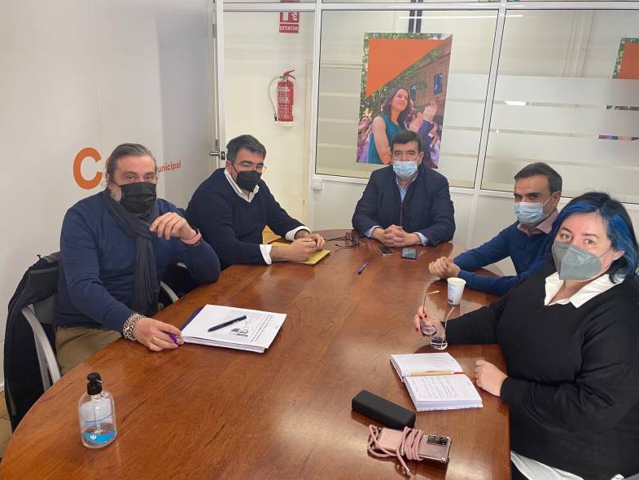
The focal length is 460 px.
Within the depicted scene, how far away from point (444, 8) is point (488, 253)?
7.12 feet

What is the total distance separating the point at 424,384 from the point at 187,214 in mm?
1592

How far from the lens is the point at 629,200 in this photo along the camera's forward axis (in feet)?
11.1

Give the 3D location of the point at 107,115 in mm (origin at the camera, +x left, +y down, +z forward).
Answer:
(1310, -768, 2850)

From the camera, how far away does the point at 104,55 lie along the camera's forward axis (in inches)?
110

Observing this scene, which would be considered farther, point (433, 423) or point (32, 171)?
point (32, 171)

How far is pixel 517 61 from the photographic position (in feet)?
11.1

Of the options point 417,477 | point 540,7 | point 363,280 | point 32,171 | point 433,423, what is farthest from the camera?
point 540,7

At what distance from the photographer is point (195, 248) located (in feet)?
6.14

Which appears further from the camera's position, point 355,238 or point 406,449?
point 355,238

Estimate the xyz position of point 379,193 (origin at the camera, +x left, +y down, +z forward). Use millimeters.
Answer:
(-383, -295, 2935)

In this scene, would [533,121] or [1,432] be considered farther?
[533,121]

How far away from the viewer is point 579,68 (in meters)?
3.28

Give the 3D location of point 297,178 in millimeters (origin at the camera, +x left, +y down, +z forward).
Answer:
(237, -659, 4982)

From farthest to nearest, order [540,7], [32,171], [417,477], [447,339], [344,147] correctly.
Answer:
[344,147]
[540,7]
[32,171]
[447,339]
[417,477]

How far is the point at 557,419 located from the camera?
1178 mm

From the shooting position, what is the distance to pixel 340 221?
4.06 metres

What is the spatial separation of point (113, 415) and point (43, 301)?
857 millimetres

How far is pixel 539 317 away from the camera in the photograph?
1335mm

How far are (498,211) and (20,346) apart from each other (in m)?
3.26

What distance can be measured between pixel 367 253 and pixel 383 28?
213cm

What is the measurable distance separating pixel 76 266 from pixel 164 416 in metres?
0.79

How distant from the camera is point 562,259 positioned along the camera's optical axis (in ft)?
4.24
